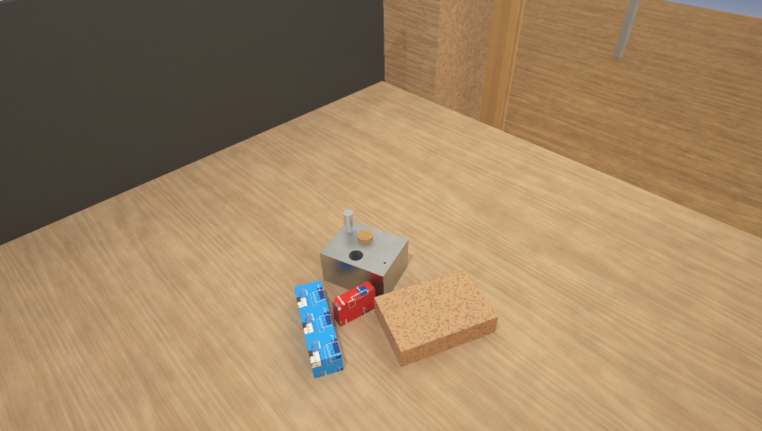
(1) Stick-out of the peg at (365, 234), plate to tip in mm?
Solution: about 8 millimetres
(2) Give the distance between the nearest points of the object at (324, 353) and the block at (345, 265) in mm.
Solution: about 31 millimetres
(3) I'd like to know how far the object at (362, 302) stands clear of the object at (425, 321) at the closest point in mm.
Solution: about 7 millimetres
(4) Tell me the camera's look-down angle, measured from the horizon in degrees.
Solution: about 40°
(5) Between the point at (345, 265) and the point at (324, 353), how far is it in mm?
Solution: about 154 millimetres
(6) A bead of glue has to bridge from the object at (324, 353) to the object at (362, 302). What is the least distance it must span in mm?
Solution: about 8 millimetres
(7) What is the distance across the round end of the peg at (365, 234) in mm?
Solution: about 27 millimetres
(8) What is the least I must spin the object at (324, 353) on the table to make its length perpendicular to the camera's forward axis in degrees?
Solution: about 73°
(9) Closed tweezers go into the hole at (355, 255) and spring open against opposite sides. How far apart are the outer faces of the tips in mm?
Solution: about 24 millimetres
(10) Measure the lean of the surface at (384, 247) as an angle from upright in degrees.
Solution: about 90°
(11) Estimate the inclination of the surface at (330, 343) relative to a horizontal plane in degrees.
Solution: about 0°
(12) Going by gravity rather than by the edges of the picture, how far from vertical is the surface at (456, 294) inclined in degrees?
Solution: about 90°
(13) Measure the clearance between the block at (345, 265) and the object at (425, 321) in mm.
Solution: about 12 millimetres
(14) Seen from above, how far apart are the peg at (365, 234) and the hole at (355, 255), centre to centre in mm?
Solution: about 43 millimetres
